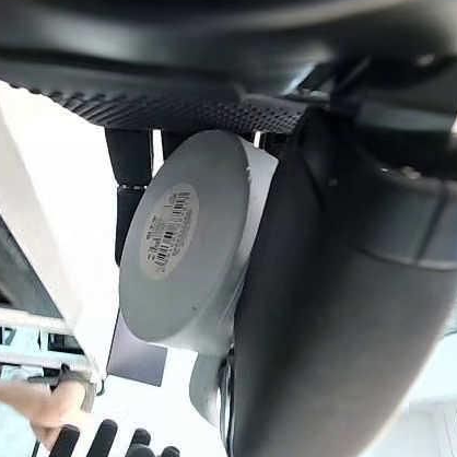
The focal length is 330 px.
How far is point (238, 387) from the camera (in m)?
0.072
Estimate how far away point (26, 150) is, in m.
0.223
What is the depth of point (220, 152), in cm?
9.0
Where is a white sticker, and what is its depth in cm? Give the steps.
Location: (168, 233)
Edge pixels: (150, 278), (188, 184)
Size in the image = sqrt((188 - 150)^2 + (278 - 184)^2) = 101 px
Actual size ≈ 3.0 cm
Depth = focal length * actual size / size in the image = 330 * 3.0 / 101 = 9.8 cm
